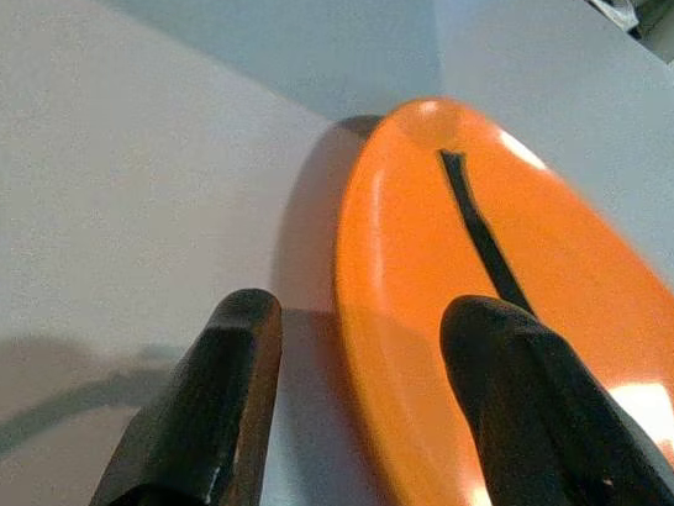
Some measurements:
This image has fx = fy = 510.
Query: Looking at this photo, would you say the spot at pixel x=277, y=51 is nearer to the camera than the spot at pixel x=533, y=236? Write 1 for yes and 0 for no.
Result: 1
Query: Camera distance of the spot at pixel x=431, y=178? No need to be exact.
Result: 204mm.
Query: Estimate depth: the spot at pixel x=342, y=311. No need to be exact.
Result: 136mm.
